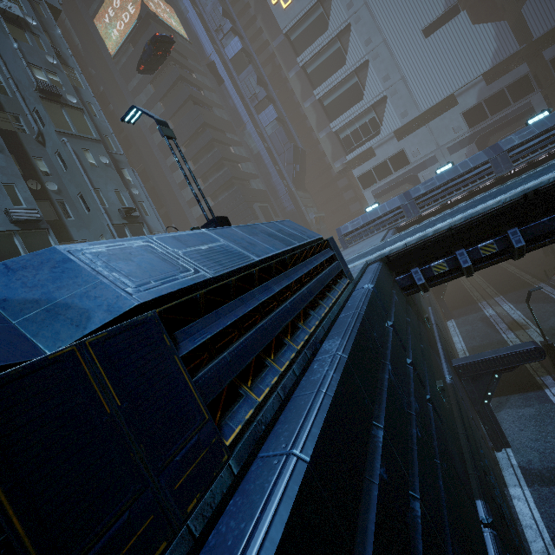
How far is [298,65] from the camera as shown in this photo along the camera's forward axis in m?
48.7

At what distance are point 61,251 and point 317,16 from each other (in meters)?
58.9

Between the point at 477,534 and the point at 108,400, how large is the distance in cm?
781

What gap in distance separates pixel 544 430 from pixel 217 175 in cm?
3921

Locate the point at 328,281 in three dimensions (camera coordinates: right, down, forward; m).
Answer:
(0.95, 0.07, 5.19)

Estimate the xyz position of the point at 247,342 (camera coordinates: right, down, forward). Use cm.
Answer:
(-28, 61, 262)

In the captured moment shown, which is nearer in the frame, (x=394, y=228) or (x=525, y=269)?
(x=394, y=228)

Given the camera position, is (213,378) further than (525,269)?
No

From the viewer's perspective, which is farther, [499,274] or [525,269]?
[499,274]

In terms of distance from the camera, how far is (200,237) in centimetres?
352

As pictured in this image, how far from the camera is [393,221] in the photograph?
22203mm

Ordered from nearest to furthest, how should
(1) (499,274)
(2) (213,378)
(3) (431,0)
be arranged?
(2) (213,378) < (1) (499,274) < (3) (431,0)

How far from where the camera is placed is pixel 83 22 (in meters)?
39.3

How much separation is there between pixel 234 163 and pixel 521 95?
1532 inches

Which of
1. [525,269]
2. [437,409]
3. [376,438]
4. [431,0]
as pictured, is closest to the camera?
[376,438]

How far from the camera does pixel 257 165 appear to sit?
4453cm

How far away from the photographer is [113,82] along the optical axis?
3922cm

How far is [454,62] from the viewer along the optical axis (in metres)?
38.0

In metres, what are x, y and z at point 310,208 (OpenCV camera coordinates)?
(5.63, -11.94, 48.06)

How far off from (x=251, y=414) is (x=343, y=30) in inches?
2250

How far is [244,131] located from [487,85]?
117ft

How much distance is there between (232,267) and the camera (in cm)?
307

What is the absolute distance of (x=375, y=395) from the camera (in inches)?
137
